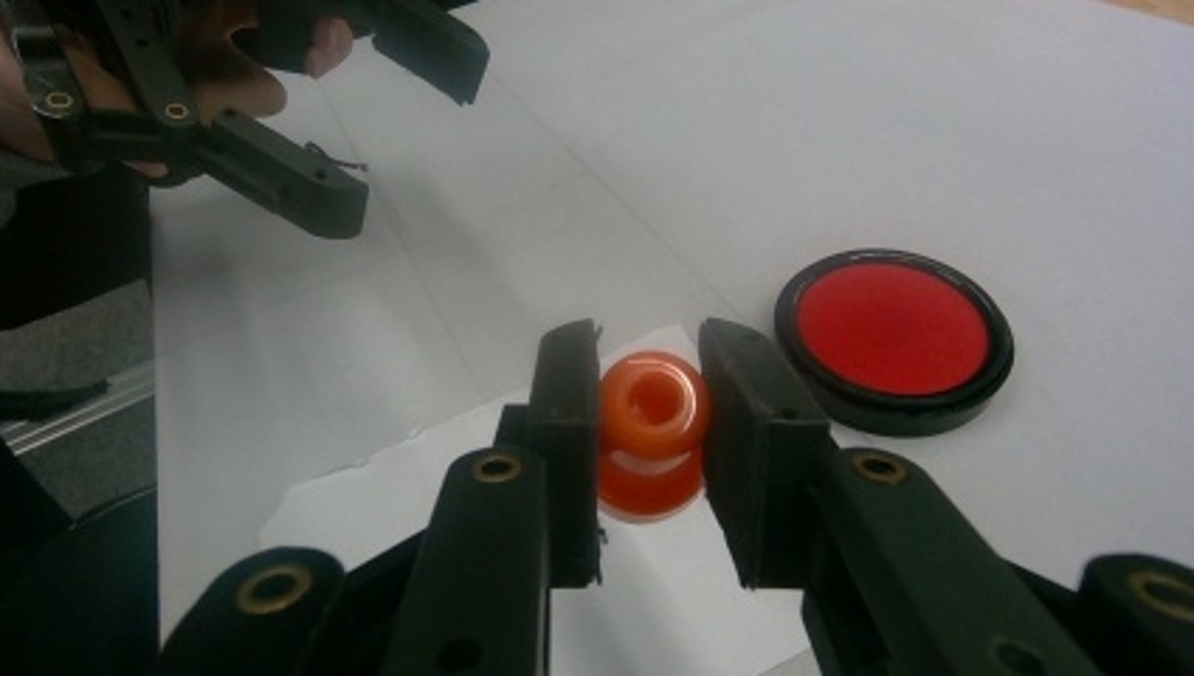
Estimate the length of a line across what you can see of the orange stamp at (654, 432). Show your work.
Real span ≈ 2.7 cm
Edge pixels: (651, 520), (657, 351)
Span in the image = √((657 − 651)² + (520 − 351)²) = 169 px
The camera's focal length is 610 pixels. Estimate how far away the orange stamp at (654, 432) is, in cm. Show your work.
Distance from the camera = focal length × real span ÷ span in the image = 610 × 2.7 ÷ 169 = 9.7 cm
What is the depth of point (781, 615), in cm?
15.1
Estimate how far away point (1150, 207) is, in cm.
22.7
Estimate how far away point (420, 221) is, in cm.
27.9
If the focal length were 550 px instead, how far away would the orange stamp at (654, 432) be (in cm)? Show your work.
Distance from the camera = focal length × real span ÷ span in the image = 550 × 2.7 ÷ 169 = 8.8 cm
